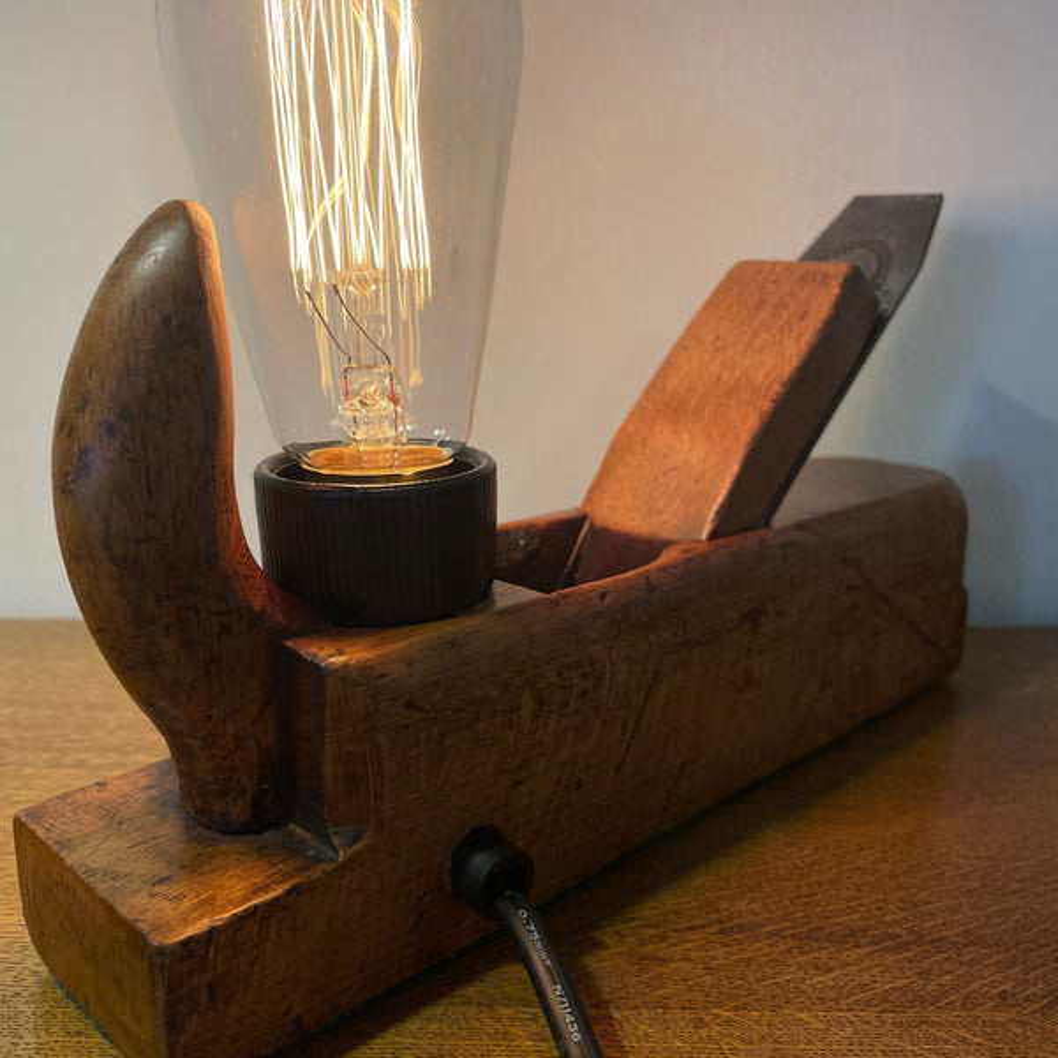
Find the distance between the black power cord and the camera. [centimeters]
27.2
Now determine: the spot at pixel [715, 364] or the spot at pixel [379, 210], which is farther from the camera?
spot at pixel [715, 364]
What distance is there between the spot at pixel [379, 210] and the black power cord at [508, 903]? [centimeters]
12.5
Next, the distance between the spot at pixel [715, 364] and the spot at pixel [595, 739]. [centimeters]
10.3
